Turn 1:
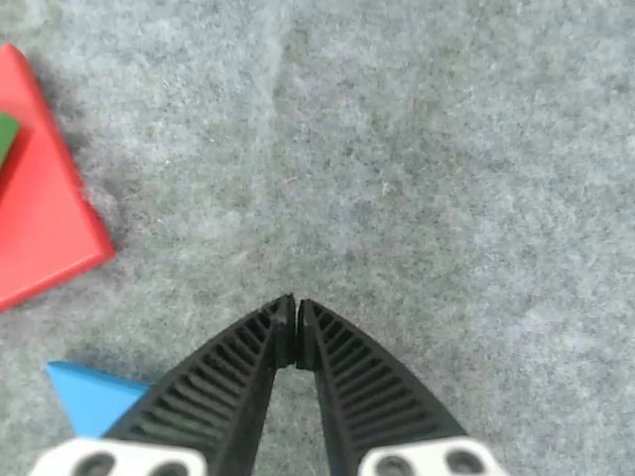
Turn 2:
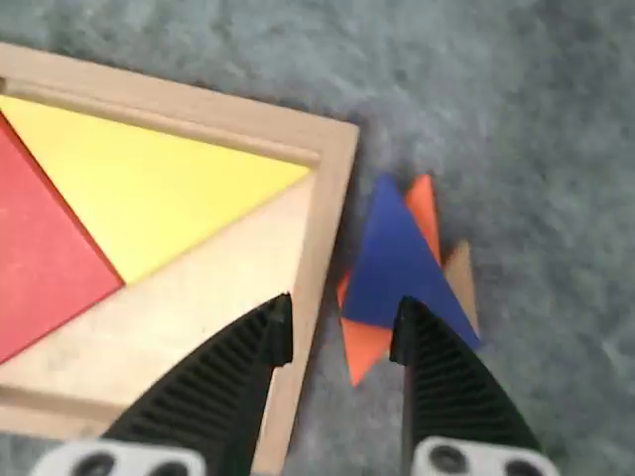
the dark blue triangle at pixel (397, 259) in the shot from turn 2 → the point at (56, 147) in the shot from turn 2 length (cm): 11.1
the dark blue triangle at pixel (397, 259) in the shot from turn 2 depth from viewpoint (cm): 14.2
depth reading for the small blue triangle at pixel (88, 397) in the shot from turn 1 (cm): 11.9
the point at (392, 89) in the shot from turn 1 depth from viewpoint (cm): 14.1
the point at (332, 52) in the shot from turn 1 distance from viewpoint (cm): 14.0
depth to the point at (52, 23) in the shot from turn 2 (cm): 14.2
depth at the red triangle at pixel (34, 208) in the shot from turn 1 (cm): 12.5
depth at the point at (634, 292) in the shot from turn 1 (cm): 14.3
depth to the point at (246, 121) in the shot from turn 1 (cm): 13.6
